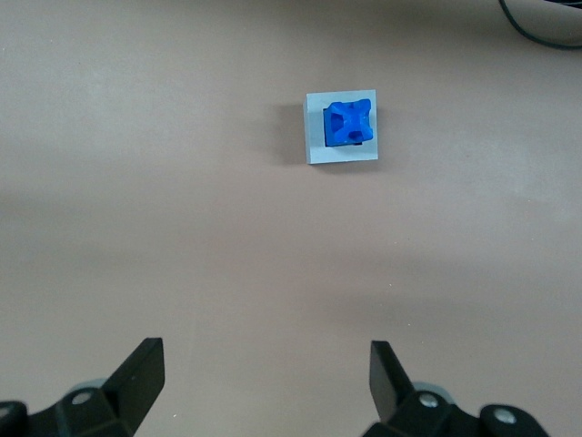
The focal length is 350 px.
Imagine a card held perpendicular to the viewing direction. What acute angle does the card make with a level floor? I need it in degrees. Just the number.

8

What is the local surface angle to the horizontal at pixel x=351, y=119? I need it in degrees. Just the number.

9

